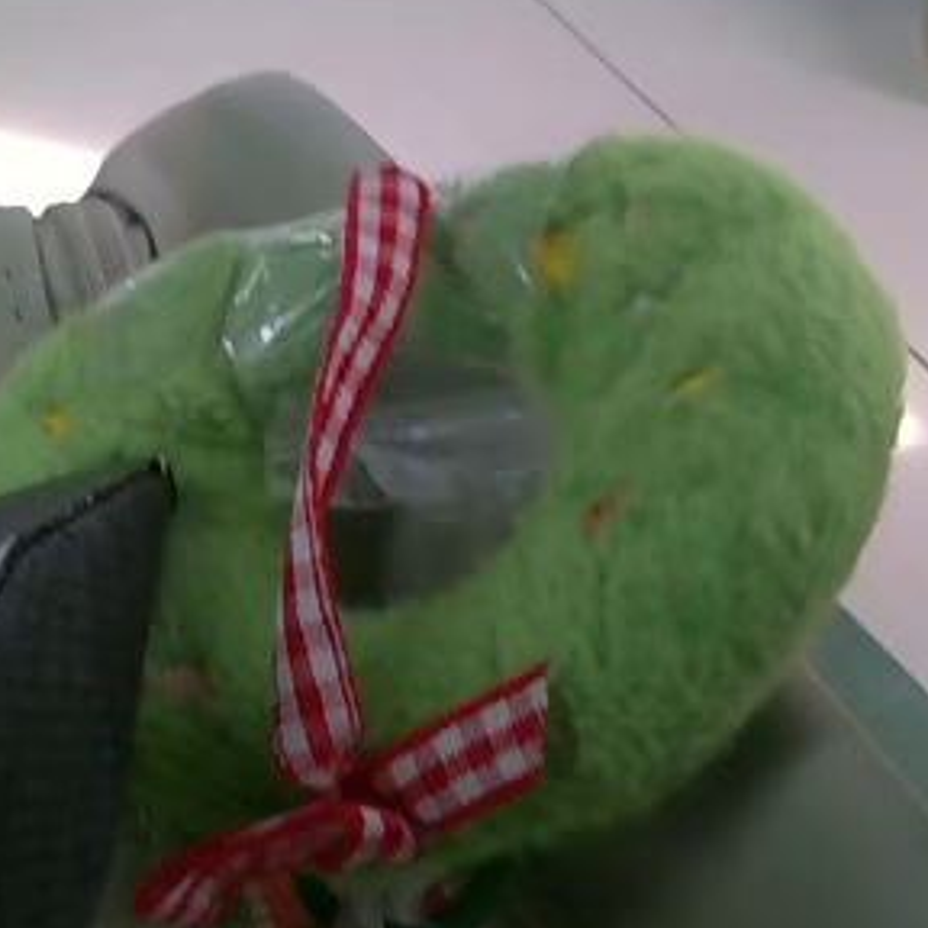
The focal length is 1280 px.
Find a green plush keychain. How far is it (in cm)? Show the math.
Location: (530, 449)
Edges: (343, 216), (613, 825)
Size in pixels = sqrt((613 - 343)**2 + (825 - 216)**2) = 666 px
Actual size ~ 5.4 cm
Depth = focal length * actual size / size in pixels = 1280 * 5.4 / 666 = 10.4 cm
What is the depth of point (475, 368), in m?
0.11
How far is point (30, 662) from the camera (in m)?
0.07
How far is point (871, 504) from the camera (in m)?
0.10
